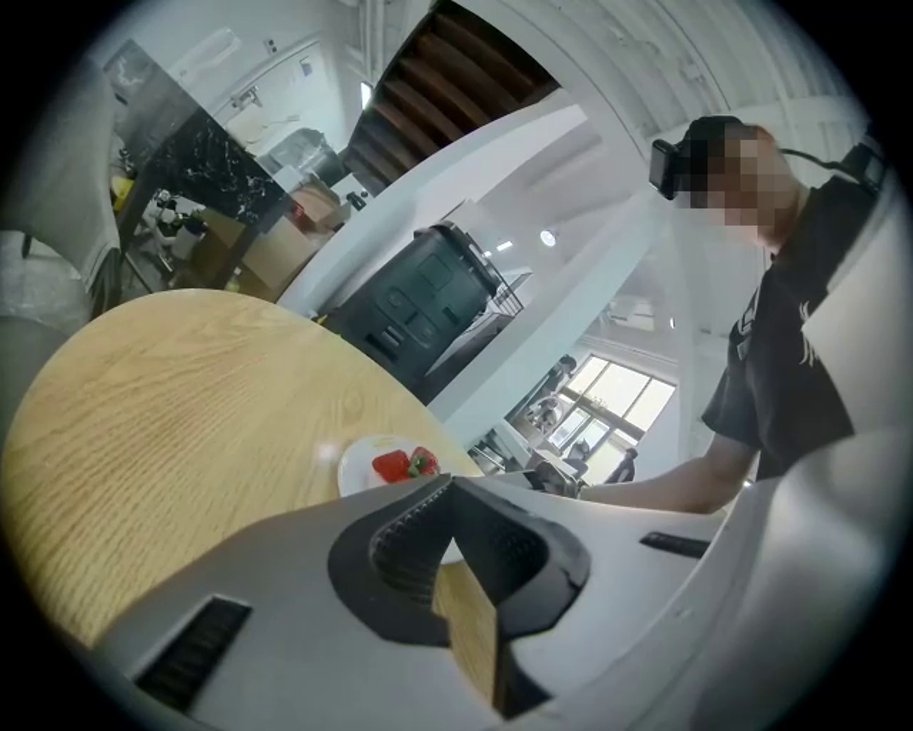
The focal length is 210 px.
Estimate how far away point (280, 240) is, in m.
0.634
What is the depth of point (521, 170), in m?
4.224
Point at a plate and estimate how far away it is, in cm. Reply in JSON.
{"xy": [357, 461], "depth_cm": 16.7}
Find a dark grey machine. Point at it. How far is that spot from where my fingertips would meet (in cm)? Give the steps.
Where the fingertips would meet: at (471, 462), depth ≈ 11.0 cm
Dark grey machine: at (427, 300), depth ≈ 102.3 cm
Ahead = object depth − fingertip depth = 102.3 − 11.0 = 91.3 cm
Right of the fingertips ≈ -15.4 cm
Down from the fingertips ≈ -36.5 cm
Total distance = √(ahead² + right² + down²) = √(91.3² + (-15.4)² + (-36.5)²) = 99.5 cm
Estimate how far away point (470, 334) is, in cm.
154.2
